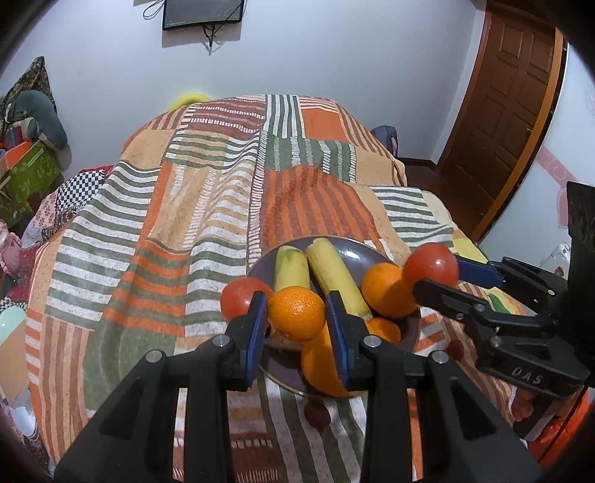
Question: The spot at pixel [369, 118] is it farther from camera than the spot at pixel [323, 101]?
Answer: yep

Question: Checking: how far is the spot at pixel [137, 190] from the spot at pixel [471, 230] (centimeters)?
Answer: 195.6 centimetres

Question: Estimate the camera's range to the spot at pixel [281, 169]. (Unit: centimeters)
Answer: 40.1 centimetres

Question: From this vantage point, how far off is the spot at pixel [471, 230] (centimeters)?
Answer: 140.7 centimetres

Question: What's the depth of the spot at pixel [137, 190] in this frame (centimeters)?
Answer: 30.5 centimetres

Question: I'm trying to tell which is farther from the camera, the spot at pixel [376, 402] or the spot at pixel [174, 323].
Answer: the spot at pixel [174, 323]

